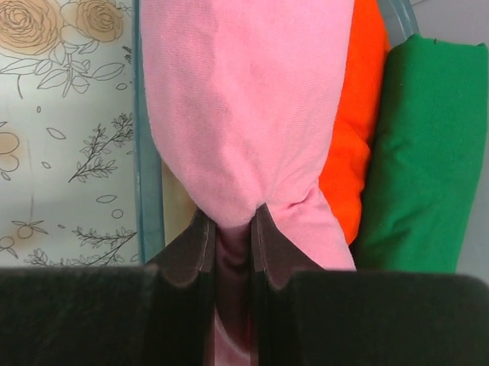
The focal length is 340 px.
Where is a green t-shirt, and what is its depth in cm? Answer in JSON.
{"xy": [425, 153], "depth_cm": 22.2}
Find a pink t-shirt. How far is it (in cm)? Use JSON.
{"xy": [238, 85], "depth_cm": 11.2}
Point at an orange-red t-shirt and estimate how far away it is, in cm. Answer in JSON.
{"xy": [360, 128], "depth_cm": 22.2}
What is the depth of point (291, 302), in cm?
4.5
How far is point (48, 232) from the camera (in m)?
0.177
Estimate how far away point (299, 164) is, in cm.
13.6
